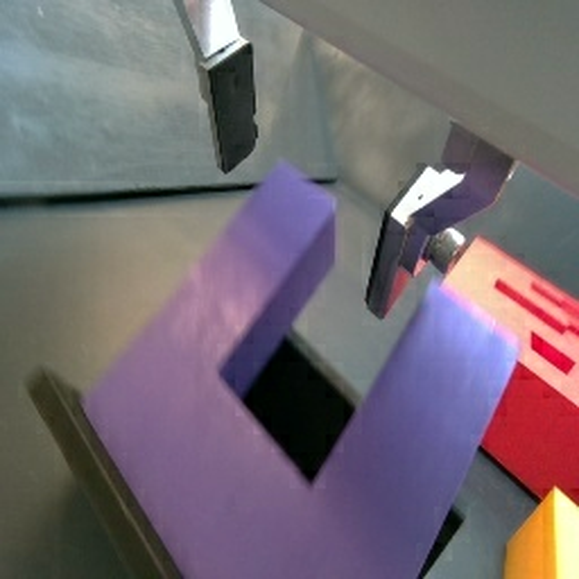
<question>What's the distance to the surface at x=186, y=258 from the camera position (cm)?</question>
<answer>25.8 centimetres</answer>
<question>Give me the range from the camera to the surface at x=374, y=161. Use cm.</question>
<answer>53.8 centimetres</answer>
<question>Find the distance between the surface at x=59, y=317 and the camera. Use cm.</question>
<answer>17.7 centimetres</answer>
